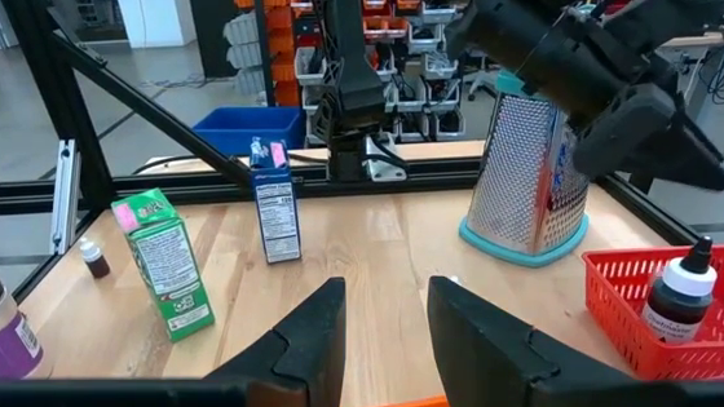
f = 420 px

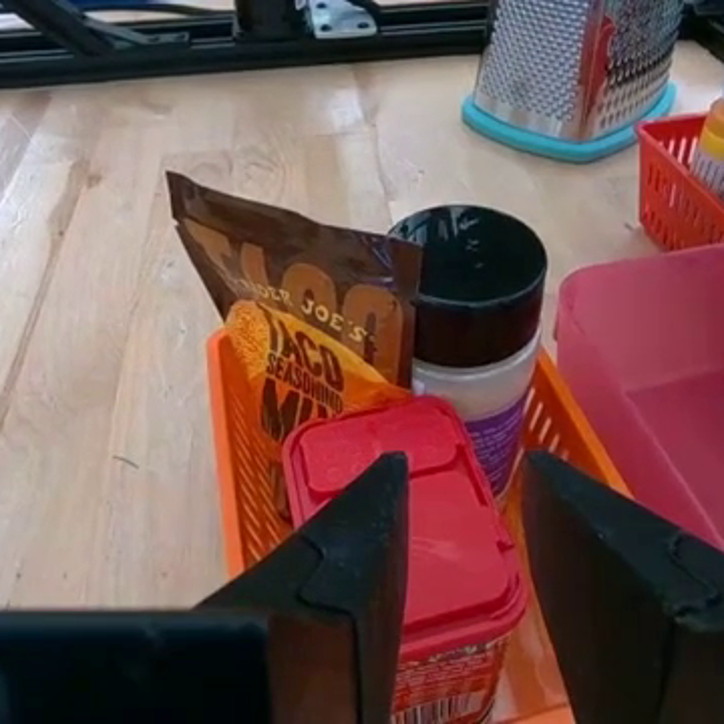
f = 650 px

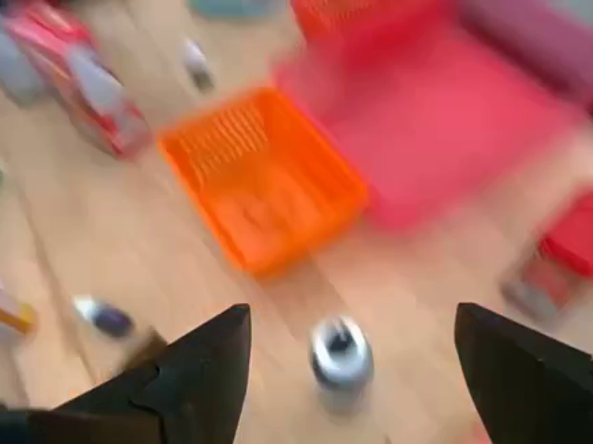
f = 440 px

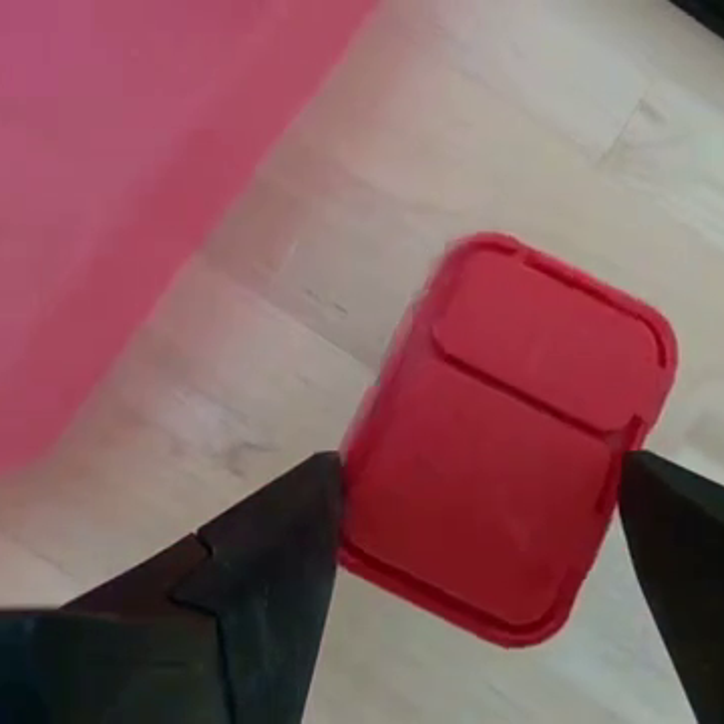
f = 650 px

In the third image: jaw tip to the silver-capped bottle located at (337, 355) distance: 13.1 cm.
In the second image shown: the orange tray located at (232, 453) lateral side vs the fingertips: Left.
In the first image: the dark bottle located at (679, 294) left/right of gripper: Right.
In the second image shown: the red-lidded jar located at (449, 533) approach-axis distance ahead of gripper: 2.9 cm.
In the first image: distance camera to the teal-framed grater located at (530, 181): 42.4 cm.
